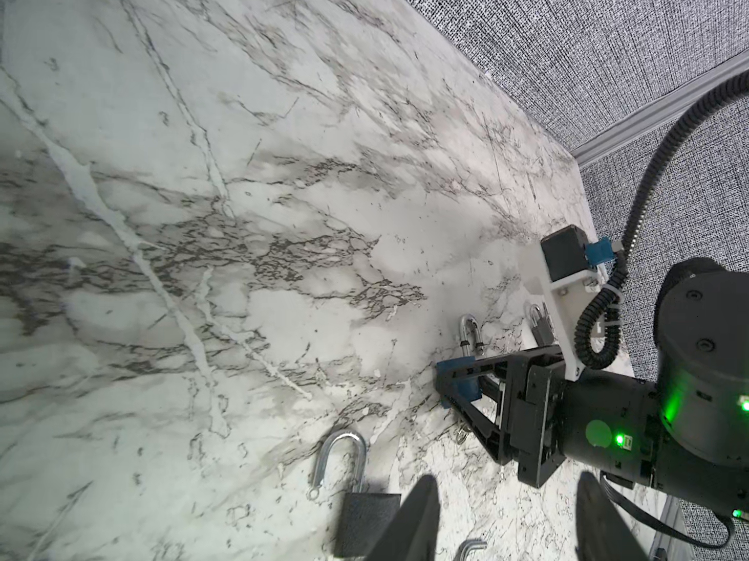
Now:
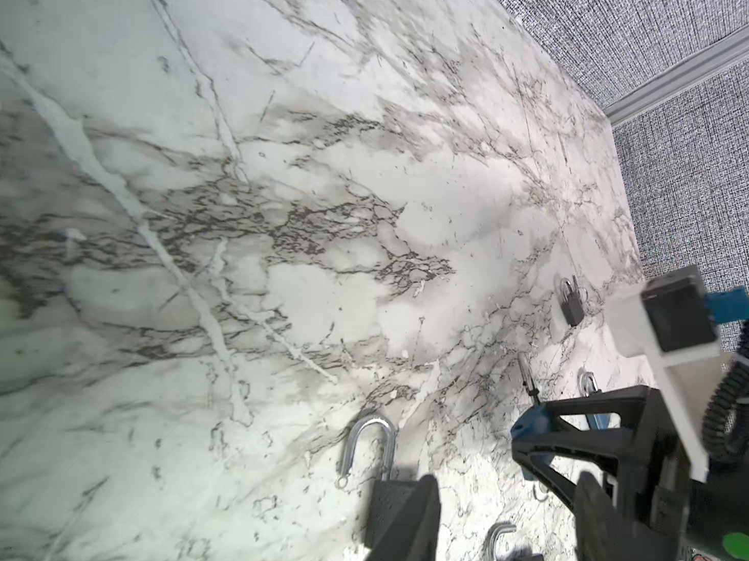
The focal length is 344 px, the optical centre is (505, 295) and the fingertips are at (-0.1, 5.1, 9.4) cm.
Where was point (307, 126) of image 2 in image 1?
[290, 169]
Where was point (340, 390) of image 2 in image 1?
[314, 406]
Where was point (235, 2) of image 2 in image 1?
[229, 65]
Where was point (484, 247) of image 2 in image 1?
[455, 276]
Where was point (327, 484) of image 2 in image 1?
[299, 495]
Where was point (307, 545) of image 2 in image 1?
[278, 554]
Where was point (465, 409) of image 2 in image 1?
[436, 427]
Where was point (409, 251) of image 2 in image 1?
[382, 279]
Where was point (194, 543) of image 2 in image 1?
[168, 548]
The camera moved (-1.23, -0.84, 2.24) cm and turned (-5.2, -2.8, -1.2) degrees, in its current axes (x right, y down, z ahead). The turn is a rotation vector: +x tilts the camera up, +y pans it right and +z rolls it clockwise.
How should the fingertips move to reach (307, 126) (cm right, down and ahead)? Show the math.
In image 1: (290, 169)
Lens distortion: small
Without the rotation = (290, 169) rotated by (5.2, 2.8, 1.2) degrees = (308, 132)
Parallax in y = 132 - 126 = 6 px, too small to triangulate
Depth by eye ≈ 19.3 cm
Right of the camera ≈ -11.1 cm
Down from the camera ≈ -8.9 cm
Offset = (right, down, depth) - fingertips = (-11.1, -8.9, 19.3) - (-0.1, 5.1, 9.4) = (-11.0, -14.0, 9.9) cm
Between the fingers? no
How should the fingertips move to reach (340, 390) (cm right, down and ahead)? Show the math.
In image 1: (314, 406)
Lens distortion: small
Without the rotation = (314, 406) rotated by (5.2, 2.8, 1.2) degrees = (338, 366)
Parallax in y = 366 - 390 = -24 px
Pixels from centre = 366 - 295 = 71 px
Depth = (focal length × move down - pixels from centre × move ahead) / parallax = (344 × (-0.84) - 71 × 2.24) / (-24) = (-288.96 - 159.04) / (-24) = -448 / (-24) = 18.7 cm
Right of the camera ≈ -9.0 cm
Down from the camera ≈ 4.8 cm
Offset = (right, down, depth) - fingertips = (-9.0, 4.8, 18.7) - (-0.1, 5.1, 9.4) = (-8.9, -0.3, 9.3) cm
Between the fingers? no
